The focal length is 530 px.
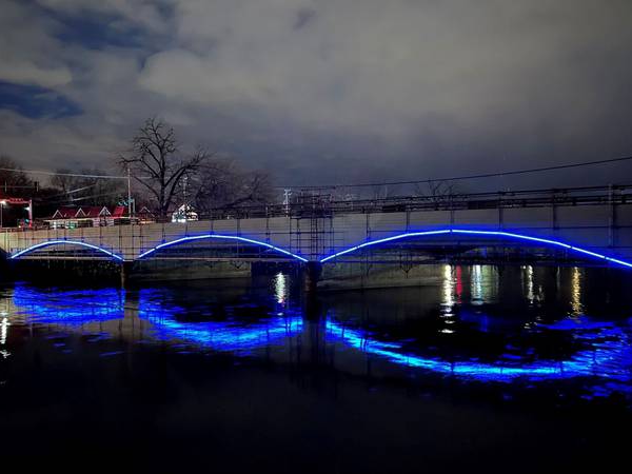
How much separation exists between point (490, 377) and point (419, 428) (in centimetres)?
452

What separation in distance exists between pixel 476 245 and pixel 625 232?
22.0ft

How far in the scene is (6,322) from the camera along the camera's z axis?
23775 millimetres

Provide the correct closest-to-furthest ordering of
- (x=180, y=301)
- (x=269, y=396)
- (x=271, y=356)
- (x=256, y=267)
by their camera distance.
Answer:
1. (x=269, y=396)
2. (x=271, y=356)
3. (x=180, y=301)
4. (x=256, y=267)

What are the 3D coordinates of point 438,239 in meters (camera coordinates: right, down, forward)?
(6.32, 0.14, 27.01)

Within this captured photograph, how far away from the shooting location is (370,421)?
34.9ft

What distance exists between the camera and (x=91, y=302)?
31.7m

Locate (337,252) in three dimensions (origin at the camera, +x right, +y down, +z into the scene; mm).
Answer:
(1127, 797, 27418)

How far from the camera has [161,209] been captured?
55.8 m

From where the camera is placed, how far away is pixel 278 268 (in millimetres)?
58173

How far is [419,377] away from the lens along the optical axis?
1408 centimetres

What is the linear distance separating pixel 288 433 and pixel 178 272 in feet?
125

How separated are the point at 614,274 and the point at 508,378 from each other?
45.4 meters

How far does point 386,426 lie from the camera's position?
1040 cm

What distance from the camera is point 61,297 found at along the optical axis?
114 ft

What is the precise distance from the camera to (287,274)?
58045 mm

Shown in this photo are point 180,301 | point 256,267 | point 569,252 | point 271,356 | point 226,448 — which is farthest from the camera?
point 256,267

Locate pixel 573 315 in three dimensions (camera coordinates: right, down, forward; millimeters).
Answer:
(12909, 3933, 26277)

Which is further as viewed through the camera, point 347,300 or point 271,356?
point 347,300

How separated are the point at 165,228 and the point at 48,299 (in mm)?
8827

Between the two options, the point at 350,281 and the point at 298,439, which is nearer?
the point at 298,439

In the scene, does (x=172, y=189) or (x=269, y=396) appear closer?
(x=269, y=396)

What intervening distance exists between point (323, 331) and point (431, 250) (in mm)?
13844
